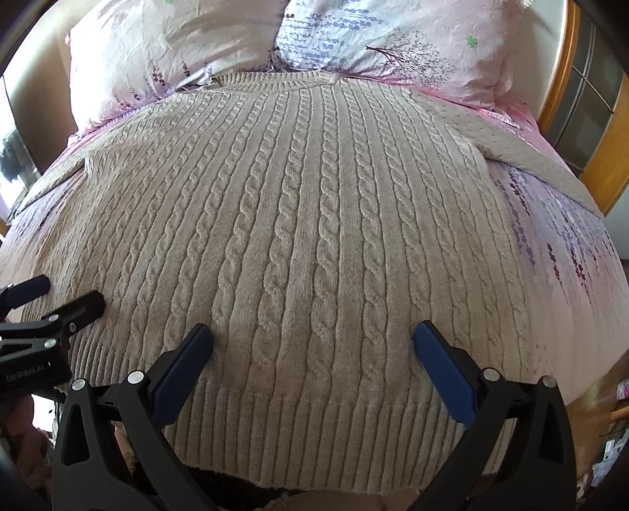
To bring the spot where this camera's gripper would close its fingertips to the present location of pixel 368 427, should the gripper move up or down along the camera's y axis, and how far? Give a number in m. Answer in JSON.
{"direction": "down", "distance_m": 0.037}

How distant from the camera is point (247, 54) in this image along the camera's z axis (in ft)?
0.923

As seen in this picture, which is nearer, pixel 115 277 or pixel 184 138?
pixel 115 277

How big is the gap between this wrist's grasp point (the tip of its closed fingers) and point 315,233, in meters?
0.050

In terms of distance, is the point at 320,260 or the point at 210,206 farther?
the point at 210,206

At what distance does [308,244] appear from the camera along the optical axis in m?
0.133

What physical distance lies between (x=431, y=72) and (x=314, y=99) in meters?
0.205

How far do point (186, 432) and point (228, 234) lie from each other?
112 millimetres

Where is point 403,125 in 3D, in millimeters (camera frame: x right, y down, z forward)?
(95, -137, 217)

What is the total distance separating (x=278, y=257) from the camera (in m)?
0.129

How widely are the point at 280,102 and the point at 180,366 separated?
0.952 feet

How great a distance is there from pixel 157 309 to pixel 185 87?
42.2 centimetres

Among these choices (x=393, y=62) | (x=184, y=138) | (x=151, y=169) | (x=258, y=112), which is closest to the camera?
(x=151, y=169)

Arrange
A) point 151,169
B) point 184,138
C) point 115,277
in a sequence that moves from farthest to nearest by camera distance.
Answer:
1. point 184,138
2. point 151,169
3. point 115,277

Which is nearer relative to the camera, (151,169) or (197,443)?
(197,443)

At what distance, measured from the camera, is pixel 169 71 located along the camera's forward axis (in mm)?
267

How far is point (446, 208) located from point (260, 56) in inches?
14.77

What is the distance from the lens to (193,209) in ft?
0.495

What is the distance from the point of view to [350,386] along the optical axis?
93 millimetres

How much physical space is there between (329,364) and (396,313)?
41 millimetres

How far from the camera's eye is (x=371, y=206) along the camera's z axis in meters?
0.149

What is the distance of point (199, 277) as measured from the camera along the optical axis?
0.122m

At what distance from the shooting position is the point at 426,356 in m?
0.088

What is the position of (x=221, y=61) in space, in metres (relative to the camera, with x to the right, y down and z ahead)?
(-0.153, -0.321, 0.281)

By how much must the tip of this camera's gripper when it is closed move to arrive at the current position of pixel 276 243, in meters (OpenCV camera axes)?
(-0.022, -0.043, 0.005)

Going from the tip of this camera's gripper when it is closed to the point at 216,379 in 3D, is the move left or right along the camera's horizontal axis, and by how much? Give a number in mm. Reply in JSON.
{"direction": "left", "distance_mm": 46}

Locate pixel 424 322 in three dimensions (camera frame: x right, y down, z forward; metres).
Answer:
(0.051, 0.030, 0.099)
